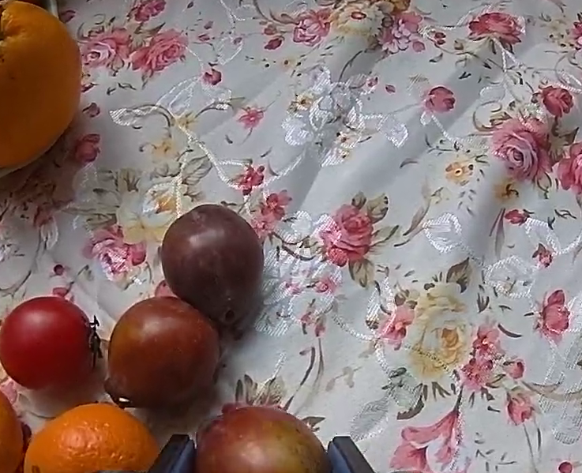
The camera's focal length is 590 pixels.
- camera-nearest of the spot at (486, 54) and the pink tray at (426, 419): Not in frame.
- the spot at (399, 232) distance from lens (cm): 21.3
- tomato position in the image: (48, 341)
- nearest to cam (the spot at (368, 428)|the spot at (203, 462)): spot at (203, 462)
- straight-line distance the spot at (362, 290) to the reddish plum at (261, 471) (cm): 9.9
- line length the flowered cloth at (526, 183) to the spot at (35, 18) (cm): 19.4
